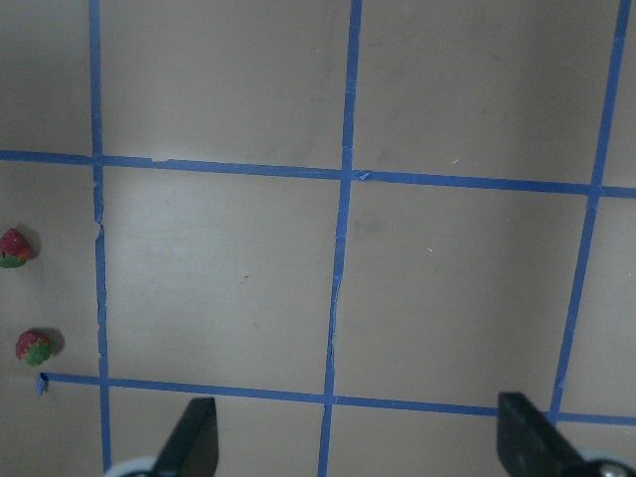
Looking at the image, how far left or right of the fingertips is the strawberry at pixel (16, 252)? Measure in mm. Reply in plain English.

In the left-right direction, the strawberry at pixel (16, 252) is displaced from the claw by 313 millimeters left.

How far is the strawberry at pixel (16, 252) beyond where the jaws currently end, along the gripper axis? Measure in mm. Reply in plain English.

Moving straight along its axis, the tool tip reaches the level of the strawberry at pixel (16, 252) after 292 millimeters.

